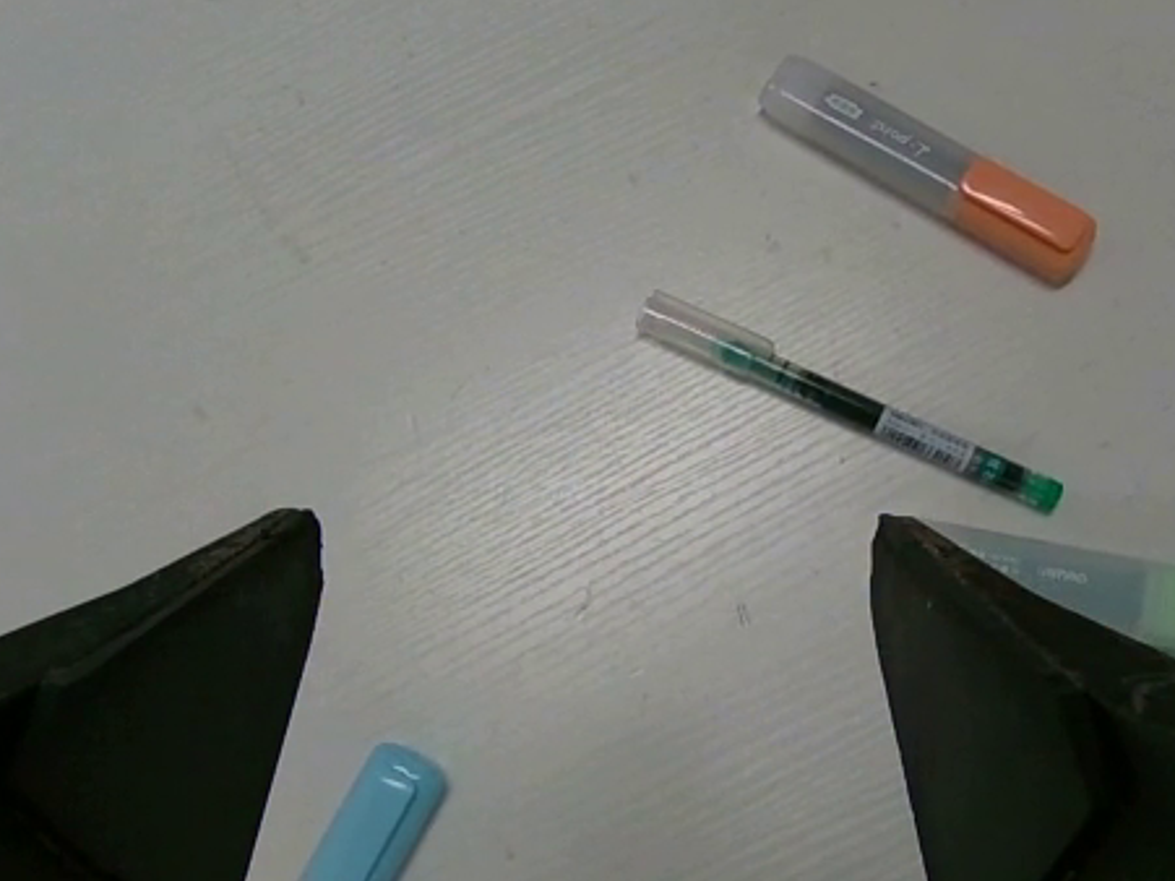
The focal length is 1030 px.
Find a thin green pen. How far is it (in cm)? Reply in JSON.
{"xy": [673, 321], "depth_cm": 33.7}
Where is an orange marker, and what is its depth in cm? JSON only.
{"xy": [939, 175], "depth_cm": 33.1}
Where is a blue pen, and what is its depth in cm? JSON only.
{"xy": [381, 817], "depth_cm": 29.2}
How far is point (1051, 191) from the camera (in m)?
0.340
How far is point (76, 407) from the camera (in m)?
0.346
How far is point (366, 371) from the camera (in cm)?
34.2
